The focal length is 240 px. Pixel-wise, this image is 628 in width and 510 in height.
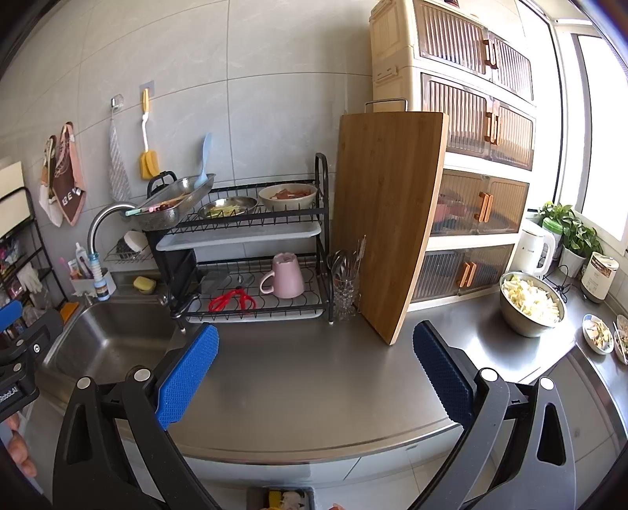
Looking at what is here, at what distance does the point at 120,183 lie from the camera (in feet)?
1.725

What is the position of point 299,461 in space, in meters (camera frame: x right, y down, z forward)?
(-0.024, 0.345, 0.300)

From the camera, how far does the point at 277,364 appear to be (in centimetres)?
49.4

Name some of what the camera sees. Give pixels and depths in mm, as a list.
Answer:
- bamboo board (389,220): 473 mm

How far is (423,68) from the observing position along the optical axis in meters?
0.324

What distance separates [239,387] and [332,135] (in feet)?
2.174

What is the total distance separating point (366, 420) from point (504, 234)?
2.015ft

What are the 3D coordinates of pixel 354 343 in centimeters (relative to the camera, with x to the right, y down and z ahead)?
(9.6, 20.3, 54.2)

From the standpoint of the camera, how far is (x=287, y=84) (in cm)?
52.0

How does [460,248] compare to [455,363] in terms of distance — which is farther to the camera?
[460,248]

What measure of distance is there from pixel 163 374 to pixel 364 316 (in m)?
0.583

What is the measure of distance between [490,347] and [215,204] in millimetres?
795

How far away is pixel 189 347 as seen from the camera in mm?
87

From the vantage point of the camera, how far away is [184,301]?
539mm

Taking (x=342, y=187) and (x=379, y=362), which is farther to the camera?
(x=342, y=187)

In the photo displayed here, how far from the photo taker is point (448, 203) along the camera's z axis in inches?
18.94

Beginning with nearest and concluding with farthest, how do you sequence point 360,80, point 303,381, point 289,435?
point 289,435
point 303,381
point 360,80

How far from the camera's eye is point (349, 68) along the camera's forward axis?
50.8 cm
